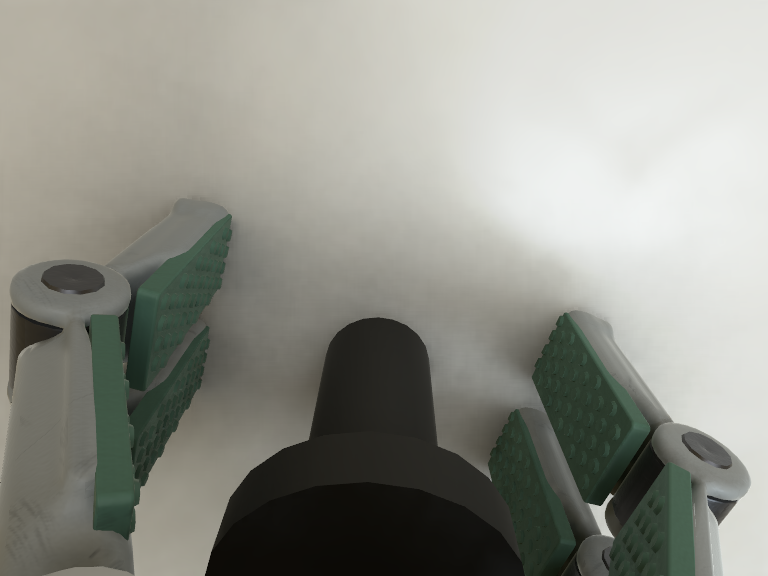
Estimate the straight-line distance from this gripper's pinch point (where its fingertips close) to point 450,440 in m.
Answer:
0.035

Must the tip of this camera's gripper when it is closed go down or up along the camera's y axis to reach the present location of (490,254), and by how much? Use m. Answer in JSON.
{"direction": "up", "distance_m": 0.027}

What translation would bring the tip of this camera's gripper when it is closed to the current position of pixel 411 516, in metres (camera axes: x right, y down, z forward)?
(0.006, 0.011, -0.058)

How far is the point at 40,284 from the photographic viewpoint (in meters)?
0.081

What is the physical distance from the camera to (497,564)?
80 mm

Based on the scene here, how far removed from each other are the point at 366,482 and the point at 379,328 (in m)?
0.061

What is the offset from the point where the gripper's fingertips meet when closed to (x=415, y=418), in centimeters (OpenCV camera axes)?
(0.9, 0.5, -2.7)

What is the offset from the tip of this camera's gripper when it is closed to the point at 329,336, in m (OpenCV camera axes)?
(-0.011, -0.008, 0.005)

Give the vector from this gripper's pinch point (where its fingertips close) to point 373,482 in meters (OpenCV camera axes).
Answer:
(0.001, 0.006, -0.061)

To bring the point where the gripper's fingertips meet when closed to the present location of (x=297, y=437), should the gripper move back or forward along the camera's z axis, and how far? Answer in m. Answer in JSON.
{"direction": "forward", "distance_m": 0.019}

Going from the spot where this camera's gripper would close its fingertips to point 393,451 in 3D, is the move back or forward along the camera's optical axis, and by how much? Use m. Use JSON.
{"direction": "back", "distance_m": 0.055}

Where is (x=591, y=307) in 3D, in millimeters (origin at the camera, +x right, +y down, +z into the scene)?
(49, 5, 135)

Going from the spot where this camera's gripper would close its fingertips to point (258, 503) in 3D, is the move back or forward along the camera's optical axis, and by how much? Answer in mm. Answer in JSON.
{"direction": "back", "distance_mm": 58}

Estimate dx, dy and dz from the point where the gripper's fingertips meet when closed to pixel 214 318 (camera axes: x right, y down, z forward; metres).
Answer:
(-0.038, -0.012, 0.003)

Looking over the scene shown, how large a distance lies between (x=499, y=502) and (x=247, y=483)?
0.038 meters

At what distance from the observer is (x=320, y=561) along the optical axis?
8.0cm

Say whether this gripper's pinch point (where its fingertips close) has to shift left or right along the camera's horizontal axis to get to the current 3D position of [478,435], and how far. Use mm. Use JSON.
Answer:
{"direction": "right", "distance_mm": 28}

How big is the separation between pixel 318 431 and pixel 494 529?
4.1cm

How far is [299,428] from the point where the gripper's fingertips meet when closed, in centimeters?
3.2

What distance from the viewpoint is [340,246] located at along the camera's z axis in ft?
0.424
